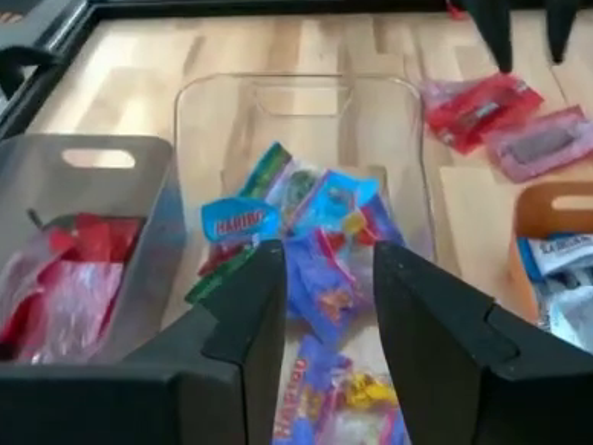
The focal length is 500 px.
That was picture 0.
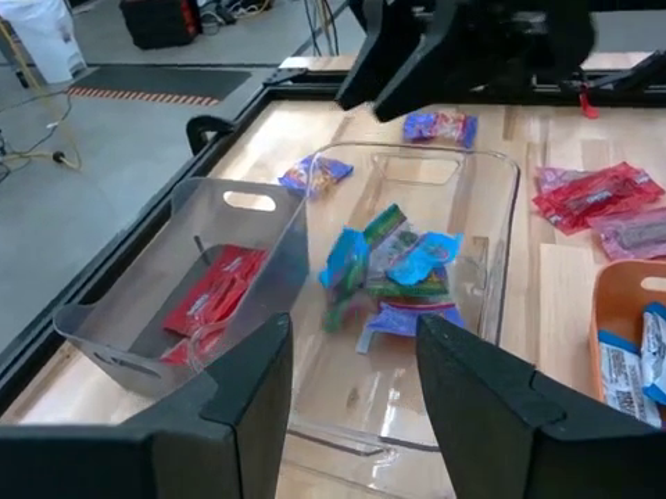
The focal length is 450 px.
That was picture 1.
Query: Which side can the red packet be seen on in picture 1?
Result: Right.
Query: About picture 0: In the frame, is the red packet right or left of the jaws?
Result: Right.
